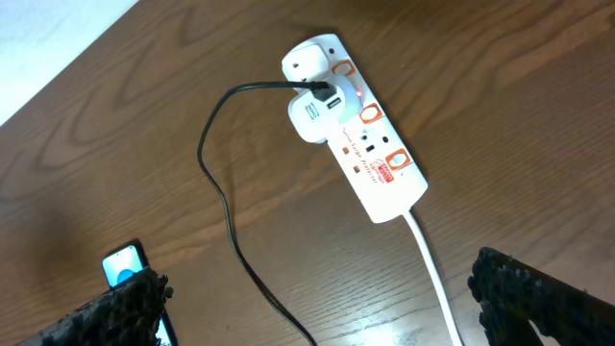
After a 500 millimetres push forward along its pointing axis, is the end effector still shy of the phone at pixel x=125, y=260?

No.

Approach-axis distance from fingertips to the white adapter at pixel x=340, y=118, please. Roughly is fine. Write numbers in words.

Two hundred fourteen millimetres.

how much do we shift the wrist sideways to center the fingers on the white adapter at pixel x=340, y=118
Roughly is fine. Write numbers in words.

Right by thirty-two millimetres.

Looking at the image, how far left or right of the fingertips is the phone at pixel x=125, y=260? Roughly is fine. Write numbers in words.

Left by two hundred fifty-three millimetres.

